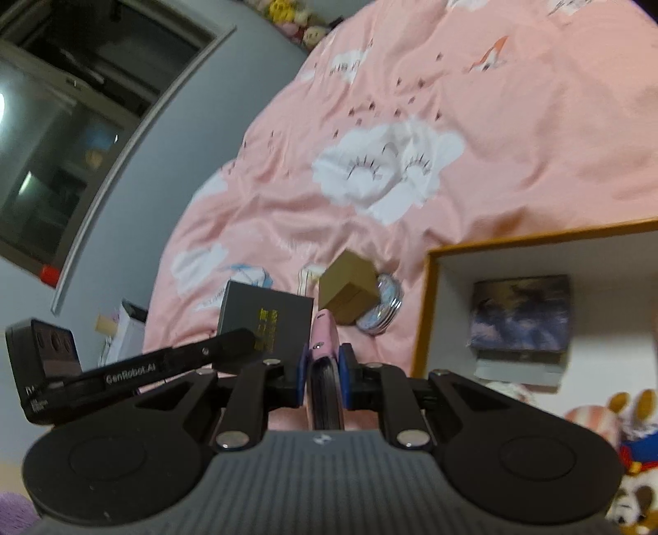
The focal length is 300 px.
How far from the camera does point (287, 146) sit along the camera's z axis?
0.60m

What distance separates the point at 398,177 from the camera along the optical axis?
15.70 inches

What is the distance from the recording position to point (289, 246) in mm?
473

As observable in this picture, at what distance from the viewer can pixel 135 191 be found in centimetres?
118.9

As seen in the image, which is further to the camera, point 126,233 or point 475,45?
point 126,233

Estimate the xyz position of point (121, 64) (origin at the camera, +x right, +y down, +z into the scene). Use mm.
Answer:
(-1575, -1698, 1638)

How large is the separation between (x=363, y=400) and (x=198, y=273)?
18.60 inches

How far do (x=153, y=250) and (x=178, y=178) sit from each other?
0.35 m

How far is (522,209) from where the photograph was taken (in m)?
0.21

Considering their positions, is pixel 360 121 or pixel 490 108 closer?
pixel 490 108

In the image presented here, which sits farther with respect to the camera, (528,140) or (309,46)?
(309,46)

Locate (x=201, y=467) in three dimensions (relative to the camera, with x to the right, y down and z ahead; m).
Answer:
(-0.022, 0.035, 0.047)

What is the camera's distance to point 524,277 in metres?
0.21

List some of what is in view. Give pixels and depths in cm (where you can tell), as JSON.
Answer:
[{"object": "pink cloud-print bedspread", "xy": [411, 124], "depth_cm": 38.2}, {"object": "small brown cardboard box", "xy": [350, 292], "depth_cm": 32.8}, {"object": "window", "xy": [62, 144]}, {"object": "dark blue patterned box", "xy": [520, 325], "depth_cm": 20.2}]

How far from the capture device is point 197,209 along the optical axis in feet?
1.97

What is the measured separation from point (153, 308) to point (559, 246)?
23.52 inches

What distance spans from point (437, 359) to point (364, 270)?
0.508ft

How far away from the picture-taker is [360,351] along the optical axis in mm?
327
